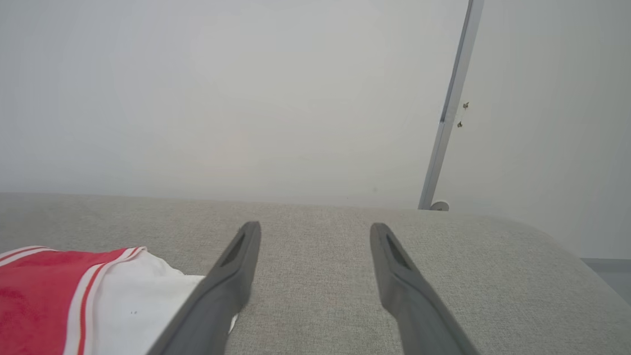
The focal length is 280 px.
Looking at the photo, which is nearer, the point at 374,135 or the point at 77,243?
the point at 77,243

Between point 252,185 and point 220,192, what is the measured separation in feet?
0.22

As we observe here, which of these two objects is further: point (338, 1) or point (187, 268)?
point (338, 1)

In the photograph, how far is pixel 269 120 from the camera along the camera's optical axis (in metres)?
0.50

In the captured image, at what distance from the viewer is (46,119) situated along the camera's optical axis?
485mm

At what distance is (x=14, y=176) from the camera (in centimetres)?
53.2

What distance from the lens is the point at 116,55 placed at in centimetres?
44.3

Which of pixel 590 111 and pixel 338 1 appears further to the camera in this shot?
pixel 590 111

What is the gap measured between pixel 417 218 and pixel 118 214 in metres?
0.40

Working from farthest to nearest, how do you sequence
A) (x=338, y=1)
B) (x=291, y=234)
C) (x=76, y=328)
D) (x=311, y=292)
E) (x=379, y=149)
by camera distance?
(x=379, y=149) > (x=338, y=1) > (x=291, y=234) > (x=311, y=292) > (x=76, y=328)

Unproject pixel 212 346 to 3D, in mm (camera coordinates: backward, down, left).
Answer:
(-65, 40, 25)

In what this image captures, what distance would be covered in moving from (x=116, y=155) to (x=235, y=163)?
22.5cm

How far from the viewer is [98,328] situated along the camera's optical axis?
0.19m

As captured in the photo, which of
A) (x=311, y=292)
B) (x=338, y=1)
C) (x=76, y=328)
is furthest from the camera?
(x=338, y=1)

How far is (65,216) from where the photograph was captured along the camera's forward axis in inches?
14.04

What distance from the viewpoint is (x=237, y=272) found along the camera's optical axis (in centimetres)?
8.1

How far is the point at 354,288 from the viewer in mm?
258

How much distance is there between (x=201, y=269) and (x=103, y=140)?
0.40 m

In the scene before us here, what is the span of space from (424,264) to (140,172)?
52.4 cm

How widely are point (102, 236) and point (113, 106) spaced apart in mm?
276

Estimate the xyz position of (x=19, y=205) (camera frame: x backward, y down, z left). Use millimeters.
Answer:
(-385, 41, 434)

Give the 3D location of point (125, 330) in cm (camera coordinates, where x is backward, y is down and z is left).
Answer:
(-19.3, 11.0, 13.7)

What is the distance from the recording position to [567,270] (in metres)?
0.31
